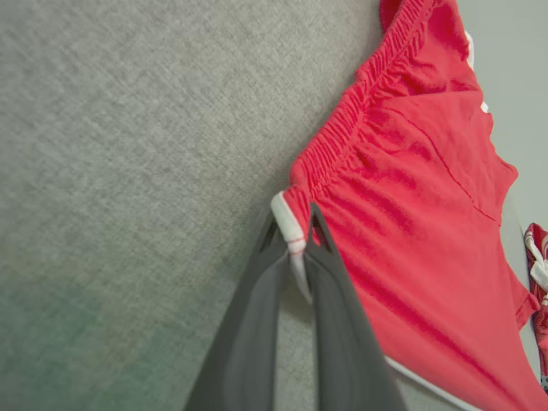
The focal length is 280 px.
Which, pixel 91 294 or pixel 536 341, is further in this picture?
pixel 536 341

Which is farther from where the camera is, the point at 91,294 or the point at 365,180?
the point at 365,180

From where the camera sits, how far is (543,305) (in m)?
0.378

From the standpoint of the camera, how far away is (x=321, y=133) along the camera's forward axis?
0.118m

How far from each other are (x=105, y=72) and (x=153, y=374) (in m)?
0.091

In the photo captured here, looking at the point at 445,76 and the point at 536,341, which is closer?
the point at 445,76

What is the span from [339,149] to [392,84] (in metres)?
0.066

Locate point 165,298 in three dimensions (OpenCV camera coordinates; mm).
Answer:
(-34, 29, 88)

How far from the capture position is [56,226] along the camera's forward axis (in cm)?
7.3

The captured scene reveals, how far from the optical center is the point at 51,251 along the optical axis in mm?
72

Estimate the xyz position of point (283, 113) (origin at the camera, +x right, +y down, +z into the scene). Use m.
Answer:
(0.004, -0.038, 0.114)

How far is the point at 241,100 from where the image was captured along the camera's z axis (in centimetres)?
10.3

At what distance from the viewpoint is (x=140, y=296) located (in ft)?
0.276

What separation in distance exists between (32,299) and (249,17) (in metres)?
0.116

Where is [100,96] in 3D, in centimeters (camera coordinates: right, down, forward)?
(-4.9, -3.1, 7.9)

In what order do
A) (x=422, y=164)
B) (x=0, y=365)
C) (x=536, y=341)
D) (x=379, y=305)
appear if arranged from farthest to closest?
(x=536, y=341) → (x=422, y=164) → (x=379, y=305) → (x=0, y=365)

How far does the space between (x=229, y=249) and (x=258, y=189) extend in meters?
0.025

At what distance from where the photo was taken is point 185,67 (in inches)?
3.61

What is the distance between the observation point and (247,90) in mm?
105

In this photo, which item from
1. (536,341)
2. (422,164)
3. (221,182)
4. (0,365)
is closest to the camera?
(0,365)

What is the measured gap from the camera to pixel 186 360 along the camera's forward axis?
9.2 centimetres

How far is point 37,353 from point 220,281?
0.165 ft

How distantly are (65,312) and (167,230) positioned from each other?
33mm
